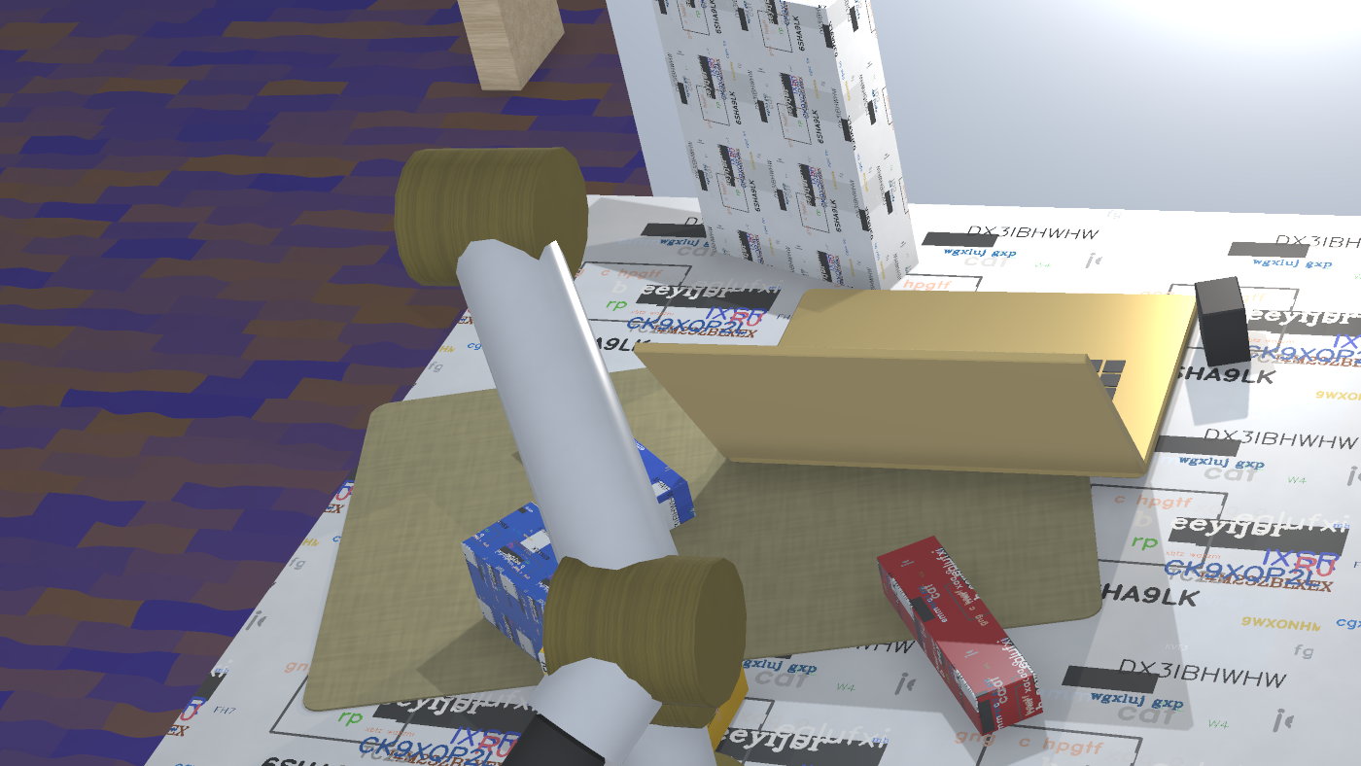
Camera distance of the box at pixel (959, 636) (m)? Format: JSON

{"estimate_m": 2.10}

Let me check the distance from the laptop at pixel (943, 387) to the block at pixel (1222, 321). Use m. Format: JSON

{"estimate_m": 0.30}

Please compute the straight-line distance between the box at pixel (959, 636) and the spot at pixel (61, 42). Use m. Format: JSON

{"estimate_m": 3.00}

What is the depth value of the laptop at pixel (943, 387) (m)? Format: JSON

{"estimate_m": 2.16}

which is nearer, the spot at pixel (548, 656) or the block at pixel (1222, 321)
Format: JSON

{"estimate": "spot at pixel (548, 656)"}

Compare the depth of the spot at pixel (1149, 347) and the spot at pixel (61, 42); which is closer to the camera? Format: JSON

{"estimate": "spot at pixel (1149, 347)"}

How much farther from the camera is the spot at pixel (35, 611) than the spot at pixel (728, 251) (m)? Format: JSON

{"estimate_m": 0.82}

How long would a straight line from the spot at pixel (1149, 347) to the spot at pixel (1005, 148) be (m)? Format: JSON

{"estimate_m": 0.53}

